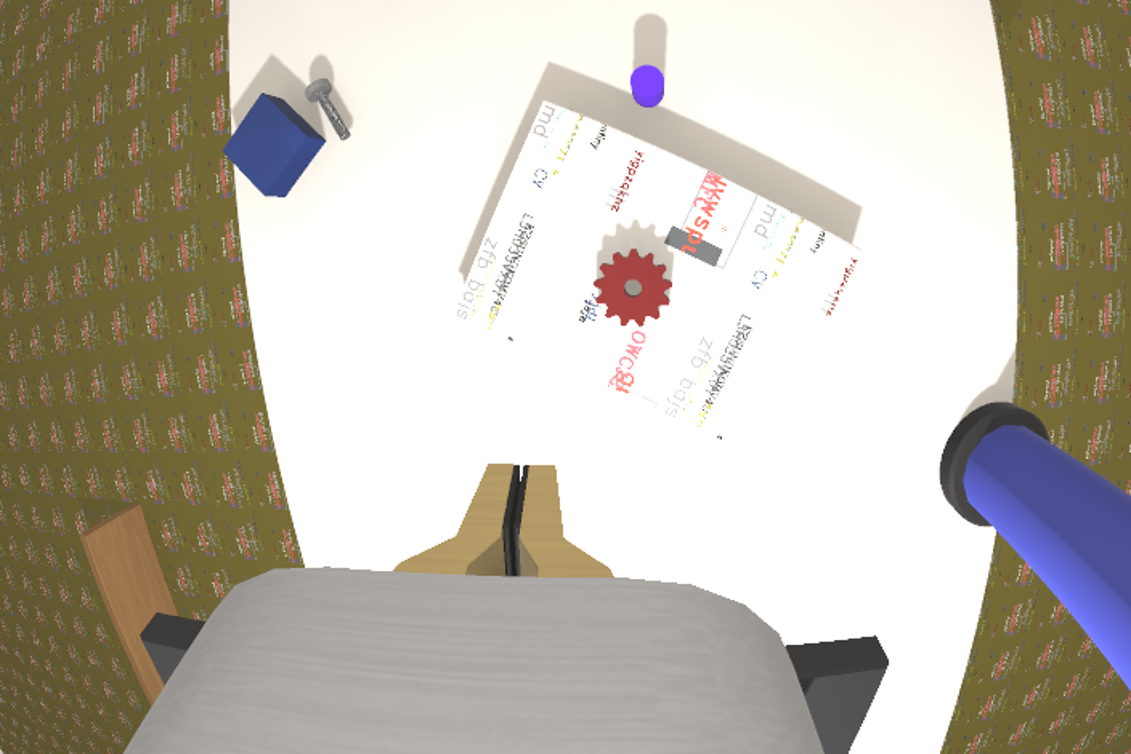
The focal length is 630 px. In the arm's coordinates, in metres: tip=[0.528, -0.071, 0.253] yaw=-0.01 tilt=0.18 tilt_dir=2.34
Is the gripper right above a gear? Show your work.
Gear: at (626, 300)
Going straight down, the gripper lands at: (616, 322)
Error right in the image: about 0.006 m
Error up in the image: about 0.015 m
Image right, in the arm's axes = (cos(yaw), sin(yaw)) = (cos(-0.01), sin(-0.01)) = (1.000, -0.010)
Image up, in the arm's axes = (-sin(yaw), cos(yaw)) = (0.010, 1.000)
Move = error right * image right + error up * image up = 0.006 * (1.000, -0.010) + 0.015 * (0.010, 1.000) = (0.006, 0.015) m
Goal = tip + move = (0.528, -0.071) + (0.006, 0.015) = (0.534, -0.056) m
Distance to move = sqrt(0.006^2 + 0.015^2) = 0.016 m
Lined up (within 0.02 m)? 0.016 < 0.02, so yes
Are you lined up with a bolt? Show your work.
Bolt: at (326, 105)
Going straight down, the gripper lands at: (616, 322)
Error right in the image: about -0.198 m
Error up in the image: about 0.148 m
Image right, in the arm's axes = (cos(yaw), sin(yaw)) = (cos(-0.01), sin(-0.01)) = (1.000, -0.010)
Image up, in the arm's axes = (-sin(yaw), cos(yaw)) = (0.010, 1.000)
Move = error right * image right + error up * image up = -0.198 * (1.000, -0.010) + 0.148 * (0.010, 1.000) = (-0.197, 0.150) m
Goal = tip + move = (0.528, -0.071) + (-0.197, 0.150) = (0.331, 0.079) m
Distance to move = sqrt((-0.197)^2 + 0.150^2) = 0.248 m
Lined up (within 0.02 m)? 0.248 >= 0.02, so no
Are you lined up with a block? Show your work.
Block: at (273, 146)
Going straight down, the gripper lands at: (616, 322)
Error right in the image: about -0.233 m
Error up in the image: about 0.121 m
Image right, in the arm's axes = (cos(yaw), sin(yaw)) = (cos(-0.01), sin(-0.01)) = (1.000, -0.010)
Image up, in the arm's axes = (-sin(yaw), cos(yaw)) = (0.010, 1.000)
Move = error right * image right + error up * image up = -0.233 * (1.000, -0.010) + 0.121 * (0.010, 1.000) = (-0.232, 0.123) m
Goal = tip + move = (0.528, -0.071) + (-0.232, 0.123) = (0.296, 0.052) m
Distance to move = sqrt((-0.232)^2 + 0.123^2) = 0.263 m
Lined up (within 0.02 m)? 0.263 >= 0.02, so no
